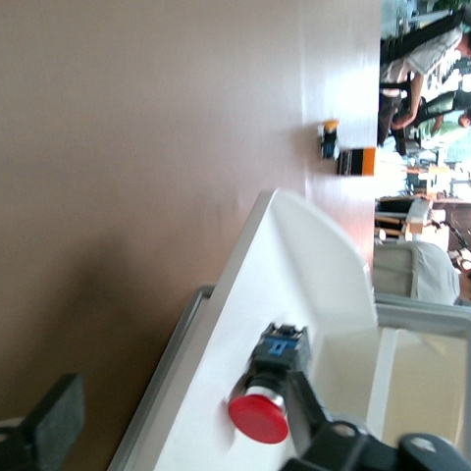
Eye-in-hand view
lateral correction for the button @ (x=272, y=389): Right
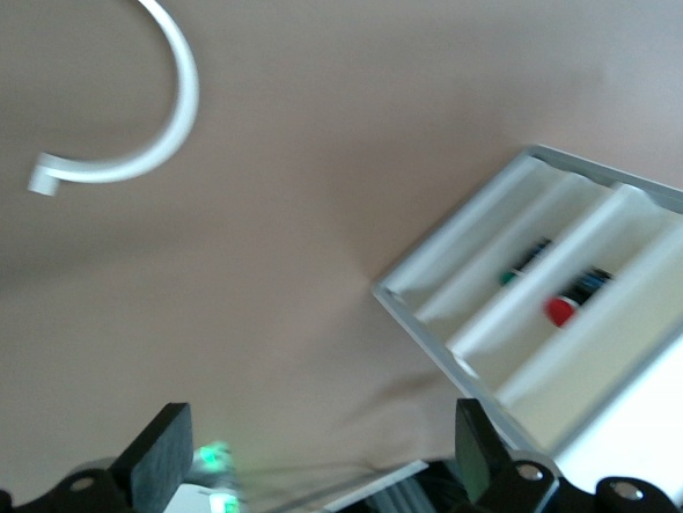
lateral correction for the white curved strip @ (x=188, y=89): Left
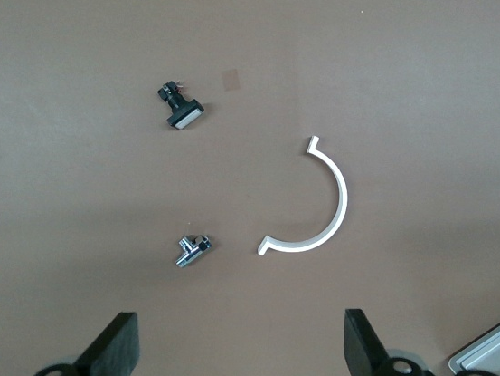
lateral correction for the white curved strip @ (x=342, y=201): Right
